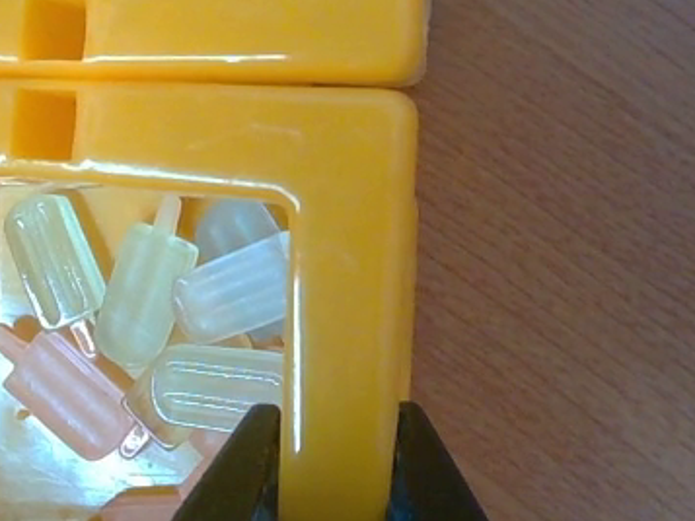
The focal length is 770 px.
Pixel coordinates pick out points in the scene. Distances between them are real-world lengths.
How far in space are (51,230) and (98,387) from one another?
0.032m

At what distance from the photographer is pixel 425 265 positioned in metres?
0.141

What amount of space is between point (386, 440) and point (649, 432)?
0.243 feet

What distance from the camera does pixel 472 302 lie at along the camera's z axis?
0.459 ft

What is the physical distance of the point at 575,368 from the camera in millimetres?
137

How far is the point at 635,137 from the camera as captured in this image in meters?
0.131

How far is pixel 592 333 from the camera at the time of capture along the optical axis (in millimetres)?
136

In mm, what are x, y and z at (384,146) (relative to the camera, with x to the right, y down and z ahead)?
(4, -11, 73)

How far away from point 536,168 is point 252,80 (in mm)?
74

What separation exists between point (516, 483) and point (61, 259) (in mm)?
94

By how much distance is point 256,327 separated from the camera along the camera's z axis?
14.0cm

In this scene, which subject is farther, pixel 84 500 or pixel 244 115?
pixel 84 500

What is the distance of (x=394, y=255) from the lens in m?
0.076

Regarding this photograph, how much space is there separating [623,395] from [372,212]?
0.081 meters

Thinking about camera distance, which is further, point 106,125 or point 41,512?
point 41,512

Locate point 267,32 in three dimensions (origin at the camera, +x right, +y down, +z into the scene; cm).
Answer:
(-0.8, -2.2, 7.3)

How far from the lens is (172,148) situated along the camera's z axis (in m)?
0.076

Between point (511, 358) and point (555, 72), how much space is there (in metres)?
0.051

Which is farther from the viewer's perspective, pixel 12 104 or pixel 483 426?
pixel 483 426

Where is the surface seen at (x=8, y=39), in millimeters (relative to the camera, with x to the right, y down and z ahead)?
(-35, -22, 75)

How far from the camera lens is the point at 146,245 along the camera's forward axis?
5.63 inches
